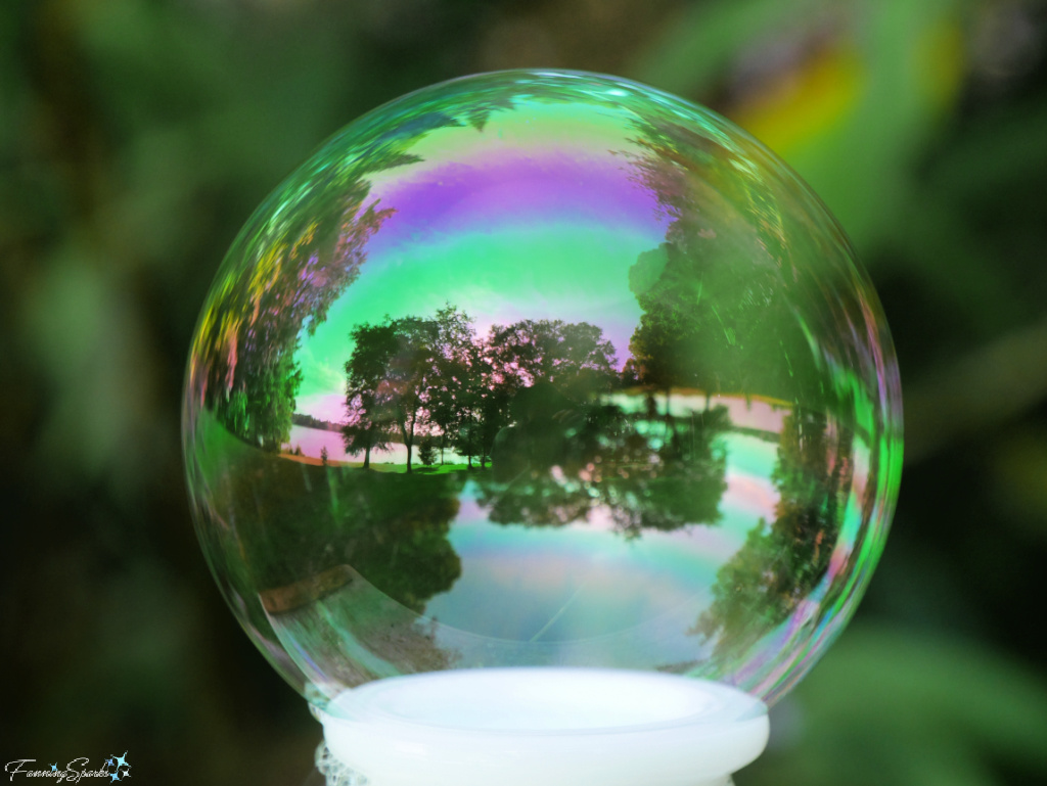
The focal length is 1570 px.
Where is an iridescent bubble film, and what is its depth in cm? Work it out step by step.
Location: (540, 396)
Opposite edges: (189, 396), (897, 401)
Size in the image = sqrt((897 - 189)^2 + (401 - 396)^2) = 708 px
True size: about 6.5 cm
Depth = focal length * true size / size in the image = 1570 * 6.5 / 708 = 14.4 cm
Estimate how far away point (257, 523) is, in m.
0.148
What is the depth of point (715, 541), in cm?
14.4
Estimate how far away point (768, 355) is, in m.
0.145
